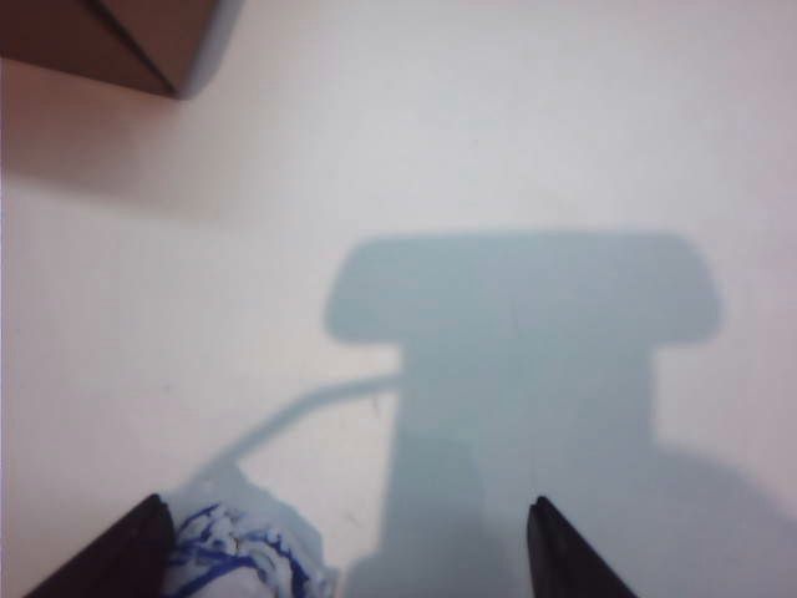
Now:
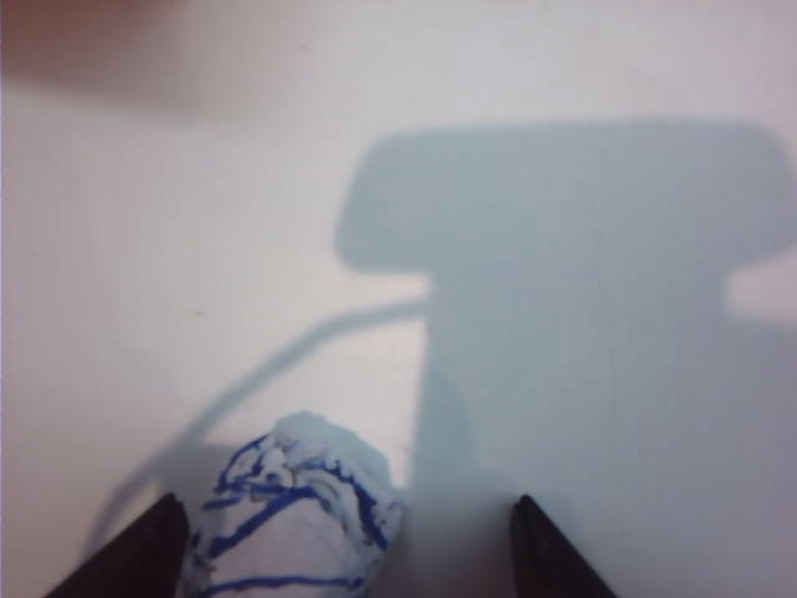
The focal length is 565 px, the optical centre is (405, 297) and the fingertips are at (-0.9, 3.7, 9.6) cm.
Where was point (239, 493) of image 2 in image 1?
[187, 556]
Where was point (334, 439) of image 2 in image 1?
[278, 514]
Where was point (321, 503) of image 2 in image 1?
[259, 573]
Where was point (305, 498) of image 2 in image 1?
[245, 567]
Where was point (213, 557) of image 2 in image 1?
out of view
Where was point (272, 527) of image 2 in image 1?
[211, 591]
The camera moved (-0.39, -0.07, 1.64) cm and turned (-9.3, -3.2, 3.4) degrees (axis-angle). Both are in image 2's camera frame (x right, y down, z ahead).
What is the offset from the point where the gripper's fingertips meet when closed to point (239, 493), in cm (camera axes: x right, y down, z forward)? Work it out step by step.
Match in image 1: (187, 556)
Lens distortion: small
With the camera's turn undone = (187, 556) rotated by (9.3, 3.2, -3.4) degrees = (246, 459)
Shift in y = 459 - 493 = -34 px
Pixels from centre = 459 - 297 = 162 px
Depth = (focal length · move down - pixels from centre · move ahead) / shift = (565 · (-0.07) - 162 · 1.64) / (-34) = (-39.55 - 265.68) / (-34) = -305.23 / (-34) = 9.0 cm
Right of the camera = (x - centre x) · depth / focal length = (239 - 405) · 9.0 / 565 = -2.6 cm
Down from the camera = (y - centre y) · depth / focal length = (493 - 297) · 9.0 / 565 = 3.1 cm
From the fingertips = (right, down, depth) - fingertips = (-2.6, 3.1, 9.0) - (-0.9, 3.7, 9.6) = (-1.7, -0.6, -0.6) cm
Would closing now pinch that exact spot? yes
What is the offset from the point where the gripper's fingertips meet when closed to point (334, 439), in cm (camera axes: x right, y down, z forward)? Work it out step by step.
Match in image 1: (278, 514)
Lens distortion: small
With the camera's turn undone = (278, 514) rotated by (9.3, 3.2, -3.4) degrees = (326, 418)
Shift in y = 418 - 439 = -21 px
Pixels from centre = 418 - 297 = 121 px
Depth = (focal length · move down - pixels from centre · move ahead) / shift = (565 · (-0.07) - 121 · 1.64) / (-21) = (-39.55 - 198.44) / (-21) = -237.99 / (-21) = 11.3 cm
Right of the camera = (x - centre x) · depth / focal length = (334 - 405) · 11.3 / 565 = -1.4 cm
Down from the camera = (y - centre y) · depth / focal length = (439 - 297) · 11.3 / 565 = 2.8 cm
From the fingertips = (right, down, depth) - fingertips = (-1.4, 2.8, 11.3) - (-0.9, 3.7, 9.6) = (-0.5, -0.9, 1.7) cm
Would closing now pinch that exact spot? no
